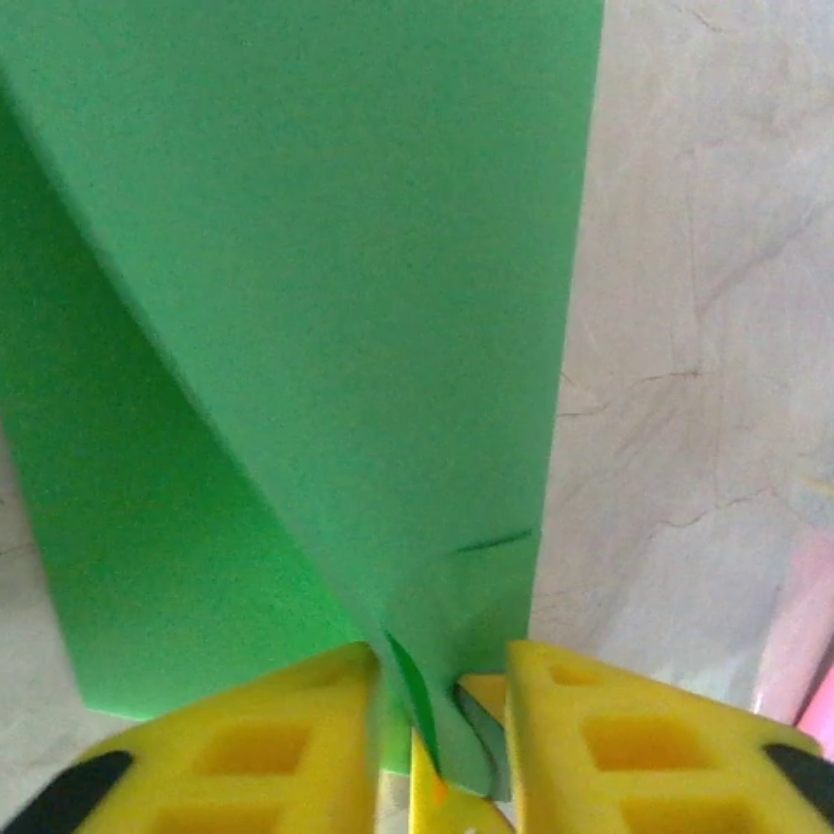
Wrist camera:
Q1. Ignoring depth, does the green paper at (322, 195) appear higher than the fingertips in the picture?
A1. Yes.

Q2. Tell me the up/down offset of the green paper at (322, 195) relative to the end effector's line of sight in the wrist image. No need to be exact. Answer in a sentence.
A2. You need 6 centimetres up.

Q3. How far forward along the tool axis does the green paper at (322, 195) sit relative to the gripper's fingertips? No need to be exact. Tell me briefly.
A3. 3 centimetres from the fingertips.

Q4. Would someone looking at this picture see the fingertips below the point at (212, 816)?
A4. No.

